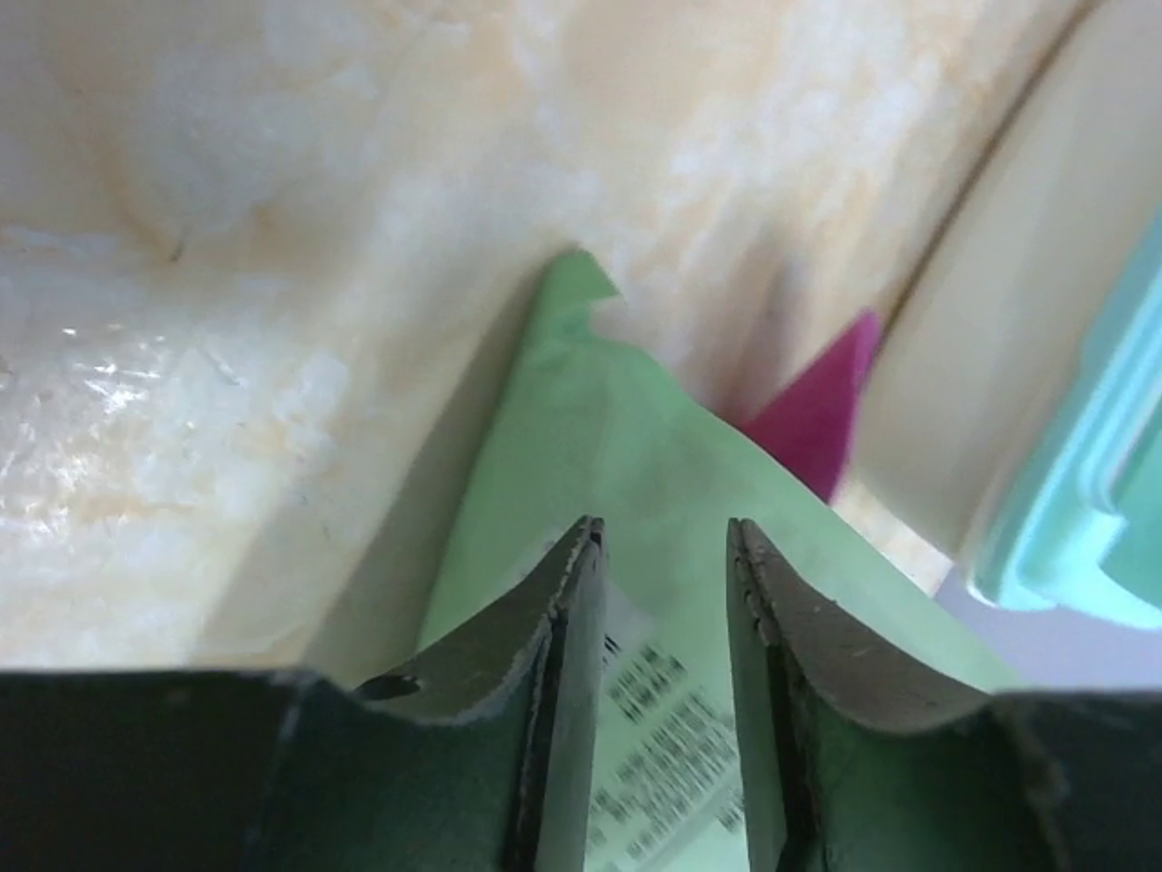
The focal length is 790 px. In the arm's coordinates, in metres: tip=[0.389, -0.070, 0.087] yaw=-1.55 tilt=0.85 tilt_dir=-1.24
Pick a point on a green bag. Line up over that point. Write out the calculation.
Green bag: at (607, 445)
Going straight down, the gripper lands at: (440, 391)
Offset right in the picture ≈ 0.017 m
Offset up in the picture ≈ -0.004 m
Picture right, in the arm's axes = (cos(yaw), sin(yaw)) = (cos(-1.55), sin(-1.55)) = (0.021, -1.000)
Picture up, in the arm's axes = (-sin(yaw), cos(yaw)) = (1.000, 0.021)
Move = offset right * picture right + offset up * picture up = 0.017 * (0.021, -1.000) + (-0.004) * (1.000, 0.021) = (-0.004, -0.017) m
New position = tip + move = (0.389, -0.070) + (-0.004, -0.017) = (0.385, -0.087) m
Length of the move = sqrt((-0.004)^2 + (-0.017)^2) = 0.017 m
Already lined up (within 0.02 m)? 0.017 < 0.02, so yes
